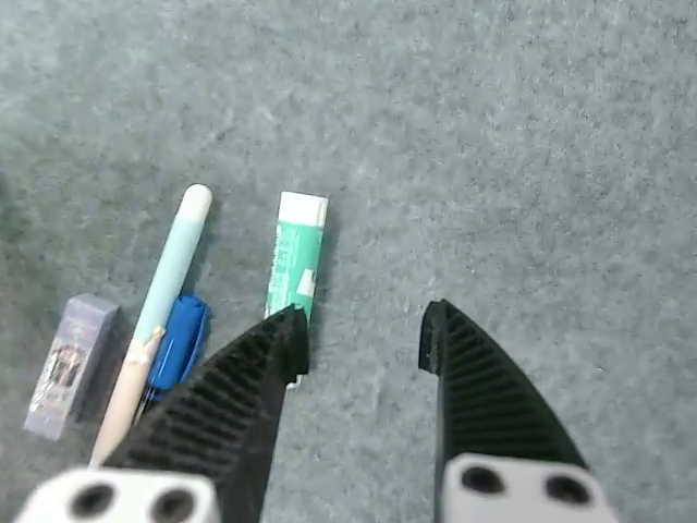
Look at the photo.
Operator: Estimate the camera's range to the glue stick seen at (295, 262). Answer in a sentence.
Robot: The depth at the glue stick seen at (295, 262) is 199 mm.
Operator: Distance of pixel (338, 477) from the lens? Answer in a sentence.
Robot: From where the picture was taken, pixel (338, 477) is about 227 mm away.
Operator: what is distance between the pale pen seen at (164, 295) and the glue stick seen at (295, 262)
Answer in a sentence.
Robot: The distance separating the pale pen seen at (164, 295) and the glue stick seen at (295, 262) is roughly 57 mm.
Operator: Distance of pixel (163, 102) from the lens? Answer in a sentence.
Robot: From the viewpoint of this photo, pixel (163, 102) is 207 mm away.
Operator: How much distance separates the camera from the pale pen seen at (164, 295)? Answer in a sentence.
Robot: From the viewpoint of this photo, the pale pen seen at (164, 295) is 205 mm away.
